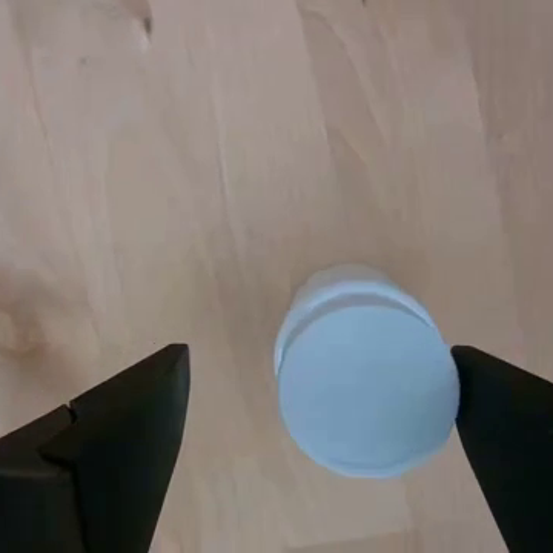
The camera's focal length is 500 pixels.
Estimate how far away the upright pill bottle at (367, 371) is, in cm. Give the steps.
Actual size ≈ 3.4 cm
Edges: (277, 381), (454, 362)
Size in the image = √((454 - 277)² + (381 - 362)²) = 178 px
Distance = focal length · actual size / size in the image = 500 · 3.4 / 178 = 9.6 cm
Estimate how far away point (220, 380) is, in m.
0.17
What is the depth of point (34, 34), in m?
0.17
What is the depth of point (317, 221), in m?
0.16
